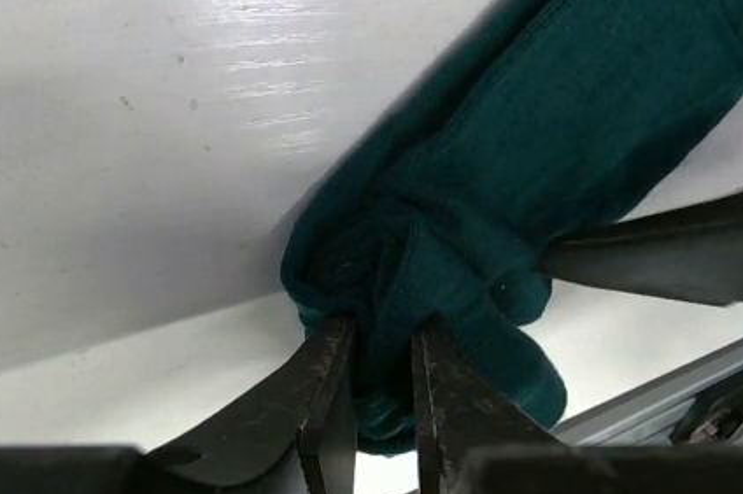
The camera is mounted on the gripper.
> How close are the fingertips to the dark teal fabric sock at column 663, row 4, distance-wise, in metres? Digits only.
0.089
